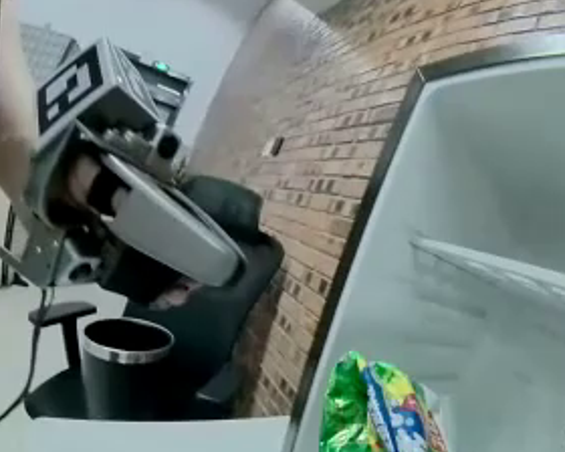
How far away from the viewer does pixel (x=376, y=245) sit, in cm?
Approx. 22.4 cm

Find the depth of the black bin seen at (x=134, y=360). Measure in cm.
Approx. 66.7 cm

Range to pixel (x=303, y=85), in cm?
Approx. 163.7 cm

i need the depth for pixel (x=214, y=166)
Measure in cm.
Approx. 305.4 cm

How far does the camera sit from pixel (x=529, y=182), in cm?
Approx. 22.2 cm

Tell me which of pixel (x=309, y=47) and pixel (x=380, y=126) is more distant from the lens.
Pixel (x=309, y=47)

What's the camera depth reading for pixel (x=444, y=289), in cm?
Approx. 24.8 cm

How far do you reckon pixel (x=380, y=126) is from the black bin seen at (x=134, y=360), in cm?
Approx. 88.2 cm

